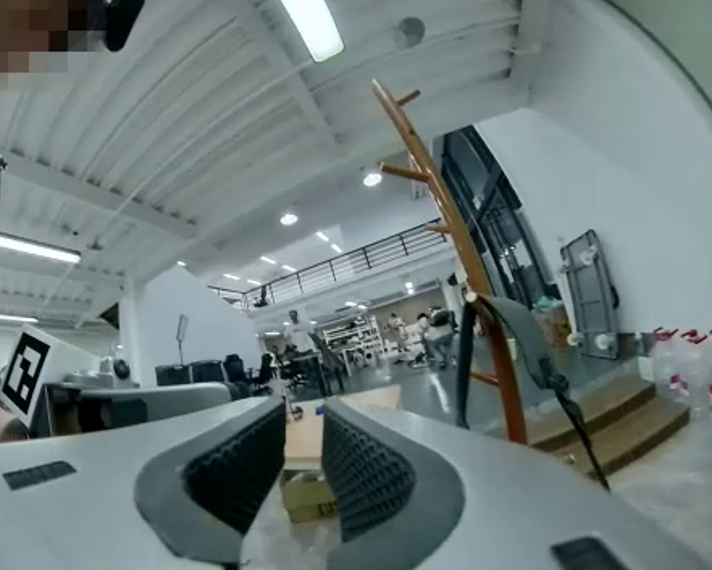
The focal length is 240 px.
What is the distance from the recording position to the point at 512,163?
2.65 meters

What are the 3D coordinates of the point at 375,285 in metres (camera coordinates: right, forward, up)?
(0.395, 4.981, 0.000)

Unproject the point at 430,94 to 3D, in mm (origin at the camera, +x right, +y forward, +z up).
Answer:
(703, 1814, 1637)

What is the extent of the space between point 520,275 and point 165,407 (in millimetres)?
4947

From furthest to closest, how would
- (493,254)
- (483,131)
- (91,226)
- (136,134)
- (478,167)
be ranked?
(493,254), (478,167), (483,131), (91,226), (136,134)

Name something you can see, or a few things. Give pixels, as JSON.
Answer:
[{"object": "rack", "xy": [441, 226]}, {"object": "hanging bag", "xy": [533, 347]}]

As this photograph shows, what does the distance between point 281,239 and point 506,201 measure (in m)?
3.89

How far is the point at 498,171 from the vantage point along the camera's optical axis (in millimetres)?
3352

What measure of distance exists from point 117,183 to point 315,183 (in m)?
1.88

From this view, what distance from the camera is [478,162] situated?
12.837ft

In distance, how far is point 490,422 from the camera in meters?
1.68

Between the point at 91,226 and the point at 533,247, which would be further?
the point at 533,247

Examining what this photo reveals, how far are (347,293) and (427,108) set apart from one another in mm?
3556

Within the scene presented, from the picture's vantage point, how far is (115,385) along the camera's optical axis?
0.440 ft

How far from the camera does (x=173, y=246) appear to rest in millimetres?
2517

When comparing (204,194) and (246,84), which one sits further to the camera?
(204,194)

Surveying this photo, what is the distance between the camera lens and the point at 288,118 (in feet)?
5.46

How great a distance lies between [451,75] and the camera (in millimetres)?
1657
